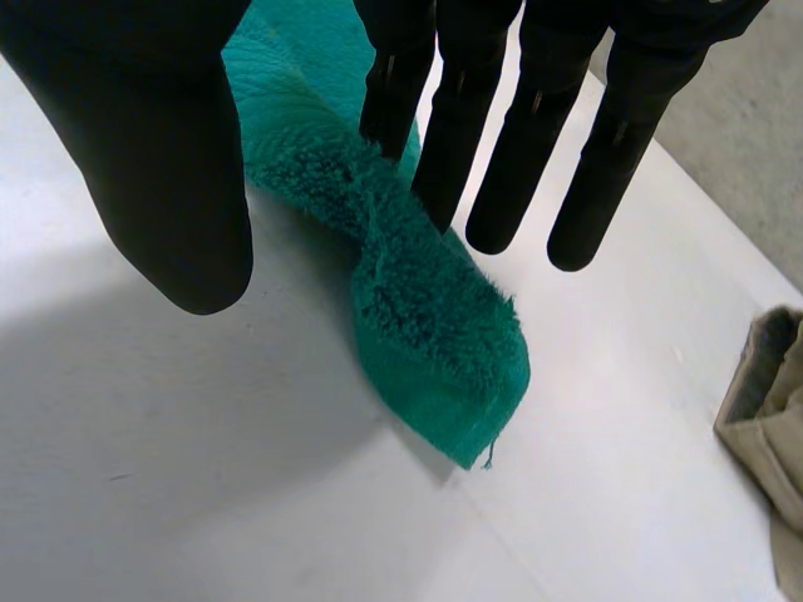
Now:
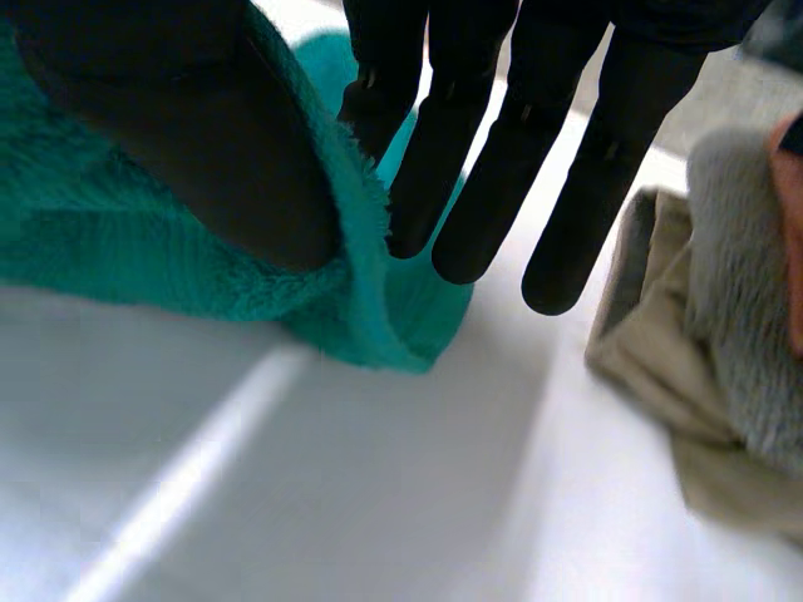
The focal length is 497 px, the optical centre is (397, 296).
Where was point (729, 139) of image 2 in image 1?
out of view
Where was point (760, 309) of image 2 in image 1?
out of view
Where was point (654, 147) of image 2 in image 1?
[776, 271]
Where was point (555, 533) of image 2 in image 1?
[681, 557]
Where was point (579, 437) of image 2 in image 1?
[705, 491]
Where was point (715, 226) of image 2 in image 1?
out of view
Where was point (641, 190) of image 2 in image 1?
[783, 308]
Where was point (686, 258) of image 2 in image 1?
out of view
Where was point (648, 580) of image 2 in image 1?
out of view
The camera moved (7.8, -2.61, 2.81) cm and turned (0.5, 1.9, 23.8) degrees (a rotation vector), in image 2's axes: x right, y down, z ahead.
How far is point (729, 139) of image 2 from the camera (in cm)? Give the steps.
In image 1: out of view, so can't triangulate
Estimated depth ≈ 24.7 cm
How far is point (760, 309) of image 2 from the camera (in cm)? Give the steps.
In image 1: out of view, so can't triangulate
Estimated depth ≈ 16.9 cm
